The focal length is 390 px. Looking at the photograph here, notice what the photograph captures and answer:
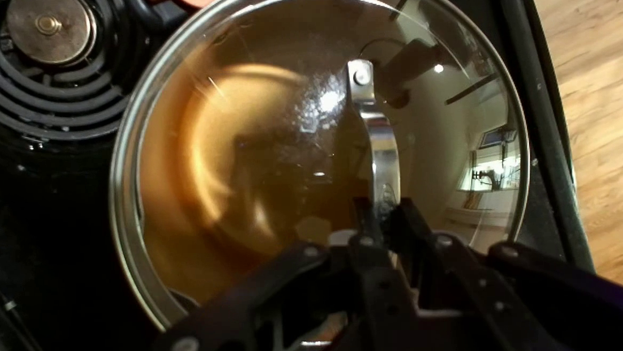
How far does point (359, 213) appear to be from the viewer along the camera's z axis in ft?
0.499

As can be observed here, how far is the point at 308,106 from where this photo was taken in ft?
0.754

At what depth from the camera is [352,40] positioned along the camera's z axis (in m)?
0.224

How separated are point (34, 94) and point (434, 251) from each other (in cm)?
35.5

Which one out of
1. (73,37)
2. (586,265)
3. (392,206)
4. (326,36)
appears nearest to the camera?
(392,206)

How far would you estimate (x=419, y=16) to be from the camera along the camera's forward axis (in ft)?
0.711

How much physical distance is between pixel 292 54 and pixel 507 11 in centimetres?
25.7

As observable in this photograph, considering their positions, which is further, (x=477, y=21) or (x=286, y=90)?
(x=477, y=21)

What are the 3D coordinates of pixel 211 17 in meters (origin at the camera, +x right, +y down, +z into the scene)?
(-0.047, -0.074, 0.186)

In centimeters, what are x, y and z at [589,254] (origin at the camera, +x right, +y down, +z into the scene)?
(31.0, 8.9, 43.8)

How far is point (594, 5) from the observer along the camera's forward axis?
4.485 ft

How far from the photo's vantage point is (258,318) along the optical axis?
0.093 meters

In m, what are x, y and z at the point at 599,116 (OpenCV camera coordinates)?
(1.070, -0.217, 1.465)

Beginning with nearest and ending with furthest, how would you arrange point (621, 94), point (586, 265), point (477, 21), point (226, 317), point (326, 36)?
point (226, 317)
point (326, 36)
point (477, 21)
point (586, 265)
point (621, 94)

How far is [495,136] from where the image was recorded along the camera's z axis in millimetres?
233

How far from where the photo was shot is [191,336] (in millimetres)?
85

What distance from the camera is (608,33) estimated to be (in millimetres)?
1397

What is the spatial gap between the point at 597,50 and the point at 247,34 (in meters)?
1.637

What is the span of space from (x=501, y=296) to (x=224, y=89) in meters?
0.182

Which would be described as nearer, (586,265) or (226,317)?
(226,317)

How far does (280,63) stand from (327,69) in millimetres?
27

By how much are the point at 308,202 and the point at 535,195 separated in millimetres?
301

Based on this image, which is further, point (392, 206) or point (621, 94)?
point (621, 94)
